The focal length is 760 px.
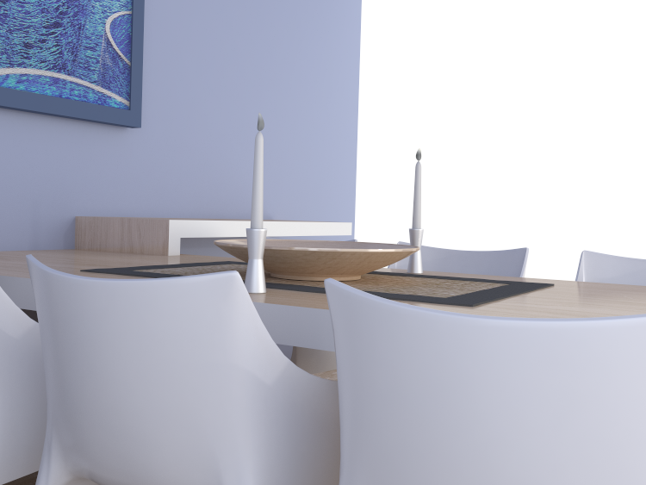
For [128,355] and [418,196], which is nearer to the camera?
[128,355]

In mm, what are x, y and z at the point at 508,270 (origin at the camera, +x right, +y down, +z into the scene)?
(571, 87, 2362)

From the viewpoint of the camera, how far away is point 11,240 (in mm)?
2586

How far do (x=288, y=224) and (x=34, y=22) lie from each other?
1.25 meters

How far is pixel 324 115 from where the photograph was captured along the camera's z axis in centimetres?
432

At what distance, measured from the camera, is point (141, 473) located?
3.76 ft

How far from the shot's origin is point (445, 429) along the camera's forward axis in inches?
33.4

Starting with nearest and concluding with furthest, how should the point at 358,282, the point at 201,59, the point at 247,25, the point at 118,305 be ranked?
the point at 118,305
the point at 358,282
the point at 201,59
the point at 247,25

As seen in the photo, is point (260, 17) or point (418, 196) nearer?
point (418, 196)

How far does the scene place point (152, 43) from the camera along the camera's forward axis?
312 centimetres

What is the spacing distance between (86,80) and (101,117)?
0.14m

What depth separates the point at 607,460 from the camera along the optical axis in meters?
0.79

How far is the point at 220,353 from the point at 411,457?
314 mm

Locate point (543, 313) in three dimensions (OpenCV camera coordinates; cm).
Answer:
(37, 12, 129)

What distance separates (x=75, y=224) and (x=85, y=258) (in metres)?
0.53

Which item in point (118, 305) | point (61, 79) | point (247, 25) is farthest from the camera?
point (247, 25)

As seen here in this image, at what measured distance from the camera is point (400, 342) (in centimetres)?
87

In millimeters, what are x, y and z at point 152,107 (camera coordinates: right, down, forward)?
(-706, -558, 3133)

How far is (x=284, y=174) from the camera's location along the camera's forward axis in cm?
400

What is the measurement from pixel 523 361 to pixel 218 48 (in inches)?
117

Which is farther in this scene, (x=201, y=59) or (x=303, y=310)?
(x=201, y=59)

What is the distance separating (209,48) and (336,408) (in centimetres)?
250

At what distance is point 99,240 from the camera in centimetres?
275
